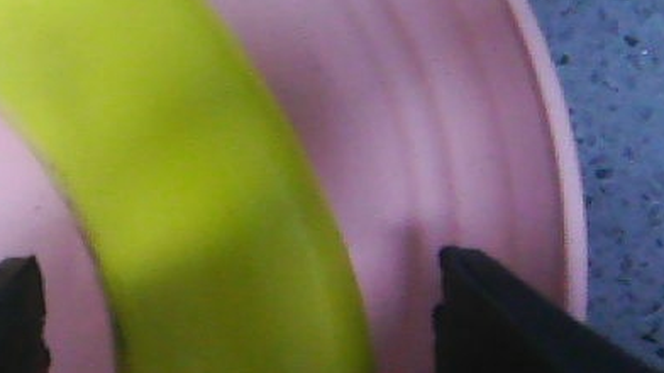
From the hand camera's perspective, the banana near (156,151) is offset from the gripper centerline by 2.0 centimeters up.
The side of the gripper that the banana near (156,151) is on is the left.
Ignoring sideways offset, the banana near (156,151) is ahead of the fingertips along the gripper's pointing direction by 2.5 centimeters.
